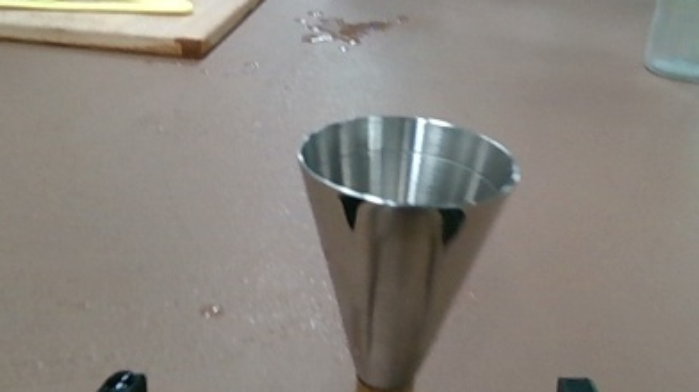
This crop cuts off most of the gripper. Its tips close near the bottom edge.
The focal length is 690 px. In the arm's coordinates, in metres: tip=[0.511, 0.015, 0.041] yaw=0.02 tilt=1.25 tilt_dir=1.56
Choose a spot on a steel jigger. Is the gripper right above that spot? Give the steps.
Steel jigger: pixel (400, 282)
Where the gripper would land: (355, 390)
Gap right in the image ≈ 0.008 m
Gap up in the image ≈ -0.010 m, after correcting for the viewing angle (in raw pixels, the point is above the landing spot)
Image right, in the arm's axes = (cos(yaw), sin(yaw)) = (cos(0.02), sin(0.02)) = (1.000, 0.020)
Image up, in the arm's axes = (-sin(yaw), cos(yaw)) = (-0.020, 1.000)
Move = gap right × image right + gap up × image up = 0.008 × (1.000, 0.020) + (-0.010) × (-0.020, 1.000) = (0.008, -0.010) m
Goal = tip + move = (0.511, 0.015) + (0.008, -0.010) = (0.519, 0.005) m
Distance to move = √(0.008² + (-0.010)²) = 0.013 m
Lined up (within 0.02 m)? 0.013 < 0.02, so yes
